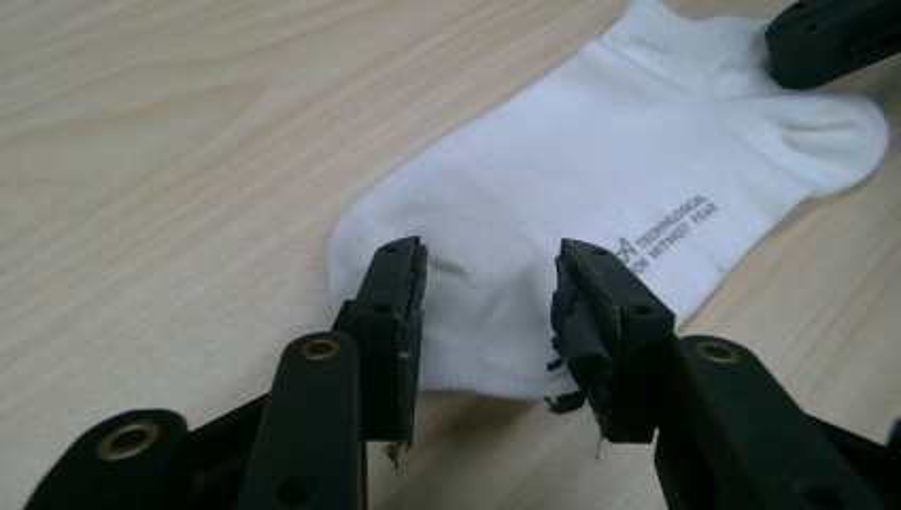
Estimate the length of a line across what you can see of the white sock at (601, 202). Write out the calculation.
Actual size ≈ 8.3 cm
Opposite edges: (524, 92), (684, 318)
Apparent size = √((684 - 524)² + (318 - 92)²) = 277 px
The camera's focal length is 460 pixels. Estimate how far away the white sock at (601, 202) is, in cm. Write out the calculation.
Depth = focal length · actual size / apparent size = 460 · 8.3 / 277 = 13.8 cm
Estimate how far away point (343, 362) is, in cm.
6.5
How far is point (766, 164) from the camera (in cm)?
14.8
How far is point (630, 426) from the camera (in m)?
0.071
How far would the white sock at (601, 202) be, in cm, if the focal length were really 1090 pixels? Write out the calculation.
Depth = focal length · actual size / apparent size = 1090 · 8.3 / 277 = 32.7 cm
